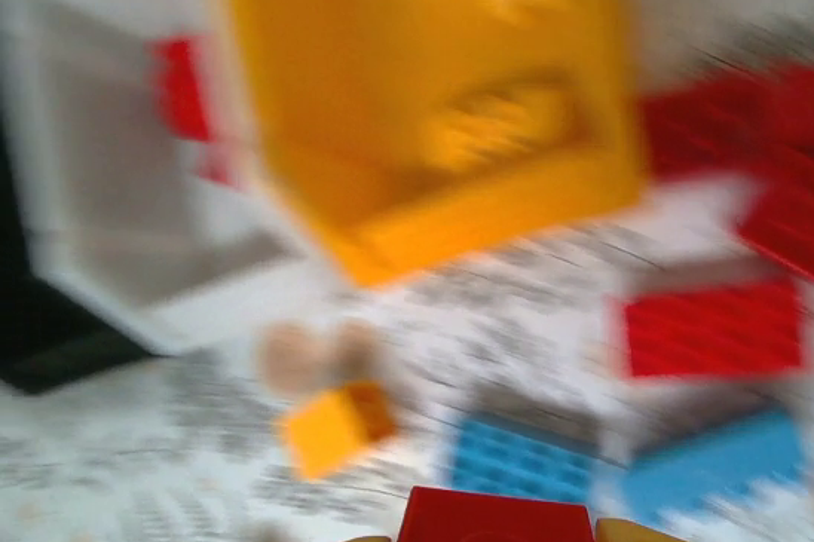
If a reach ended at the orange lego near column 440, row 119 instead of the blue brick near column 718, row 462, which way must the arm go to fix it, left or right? right
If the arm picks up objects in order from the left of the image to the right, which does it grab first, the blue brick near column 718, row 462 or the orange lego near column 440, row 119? the orange lego
